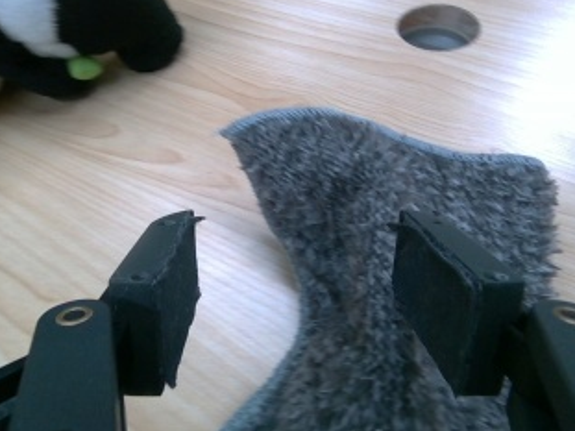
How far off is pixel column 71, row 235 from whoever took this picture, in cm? 19.6 centimeters.
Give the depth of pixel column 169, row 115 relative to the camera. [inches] 9.4 inches.
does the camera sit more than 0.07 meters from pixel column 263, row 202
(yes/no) Yes.
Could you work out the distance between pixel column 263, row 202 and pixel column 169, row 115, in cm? 11.0 centimeters.
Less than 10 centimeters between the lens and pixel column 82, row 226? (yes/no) No.
